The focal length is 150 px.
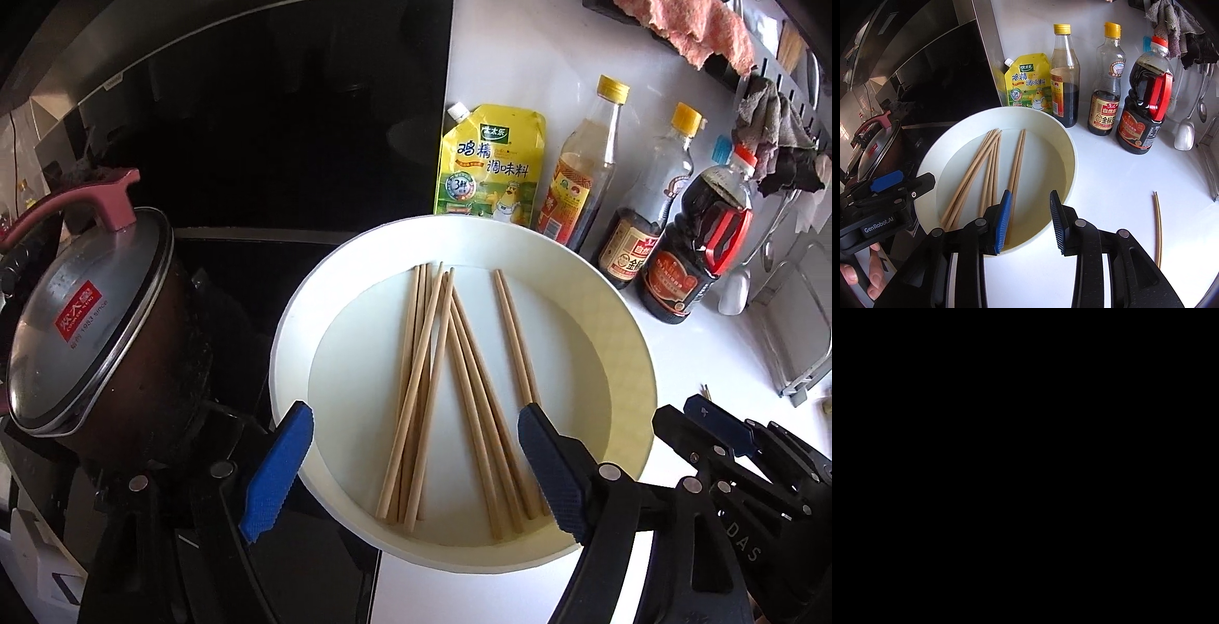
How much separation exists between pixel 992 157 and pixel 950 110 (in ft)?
0.884

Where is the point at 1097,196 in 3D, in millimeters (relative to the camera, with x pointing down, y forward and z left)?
(62, 236, -119)

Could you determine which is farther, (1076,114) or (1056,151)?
(1076,114)

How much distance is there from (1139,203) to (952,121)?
573 mm

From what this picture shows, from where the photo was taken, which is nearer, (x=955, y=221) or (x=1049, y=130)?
(x=955, y=221)

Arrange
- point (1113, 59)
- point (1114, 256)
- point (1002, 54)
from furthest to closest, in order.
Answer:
point (1002, 54) > point (1113, 59) > point (1114, 256)

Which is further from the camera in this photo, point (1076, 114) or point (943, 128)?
point (943, 128)

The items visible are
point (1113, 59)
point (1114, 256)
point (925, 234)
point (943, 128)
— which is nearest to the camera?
point (1114, 256)

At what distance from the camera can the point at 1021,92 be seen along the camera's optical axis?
358 millimetres

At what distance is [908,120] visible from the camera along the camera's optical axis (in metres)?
0.507

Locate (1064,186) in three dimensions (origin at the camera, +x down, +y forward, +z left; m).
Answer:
(0.041, 0.231, -0.056)

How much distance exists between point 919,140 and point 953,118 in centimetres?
14.2

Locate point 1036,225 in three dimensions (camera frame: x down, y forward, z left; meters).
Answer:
(0.093, 0.200, -0.009)

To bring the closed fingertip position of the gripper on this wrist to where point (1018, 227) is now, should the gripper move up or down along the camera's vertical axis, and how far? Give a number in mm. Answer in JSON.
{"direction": "down", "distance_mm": 61}

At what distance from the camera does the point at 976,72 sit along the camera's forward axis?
0.931 feet

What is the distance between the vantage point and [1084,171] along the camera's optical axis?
27.2 centimetres

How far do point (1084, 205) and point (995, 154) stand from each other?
0.196 metres

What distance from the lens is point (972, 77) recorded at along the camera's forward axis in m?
0.296

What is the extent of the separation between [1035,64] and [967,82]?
18.0 centimetres

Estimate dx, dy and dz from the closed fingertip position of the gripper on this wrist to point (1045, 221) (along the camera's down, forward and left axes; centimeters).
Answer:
(5.2, 7.2, -2.0)

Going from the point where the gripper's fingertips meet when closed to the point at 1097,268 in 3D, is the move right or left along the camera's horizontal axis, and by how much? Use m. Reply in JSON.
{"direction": "right", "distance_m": 0.026}

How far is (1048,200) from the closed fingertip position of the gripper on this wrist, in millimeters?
100

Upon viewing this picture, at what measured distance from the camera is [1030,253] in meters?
0.194

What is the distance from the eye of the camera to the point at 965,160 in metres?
0.298

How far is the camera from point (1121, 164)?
0.874 feet

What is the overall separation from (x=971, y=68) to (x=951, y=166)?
0.235 meters

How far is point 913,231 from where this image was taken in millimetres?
227
